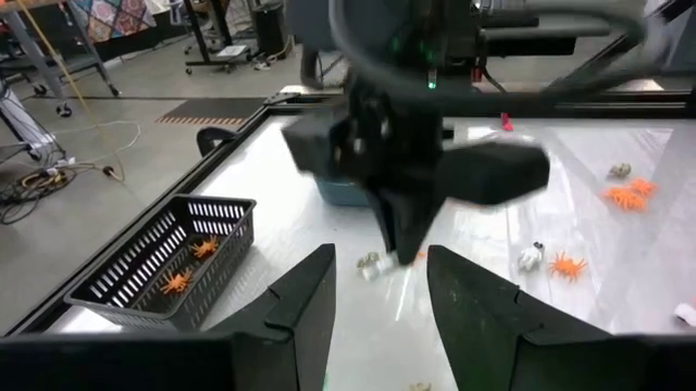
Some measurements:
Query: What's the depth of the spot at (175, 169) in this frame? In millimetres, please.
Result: It's roughly 2350 millimetres from the lens.
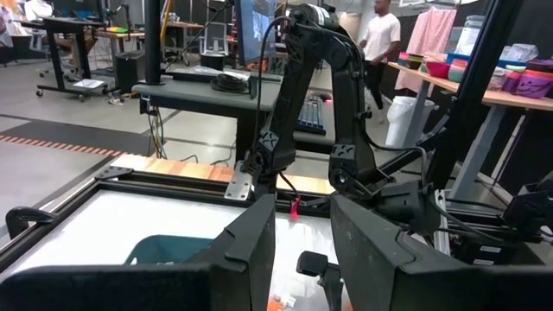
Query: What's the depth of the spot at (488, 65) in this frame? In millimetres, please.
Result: It's roughly 477 millimetres from the lens.
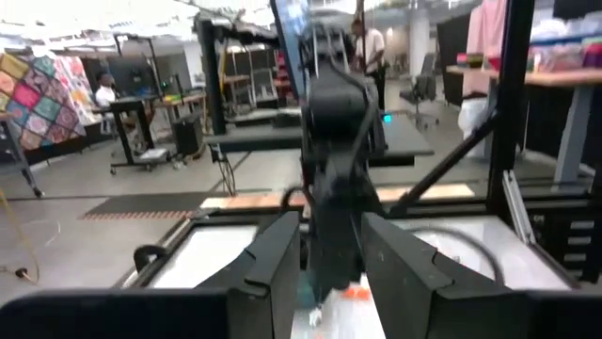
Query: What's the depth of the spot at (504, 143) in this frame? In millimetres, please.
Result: It's roughly 624 millimetres from the lens.
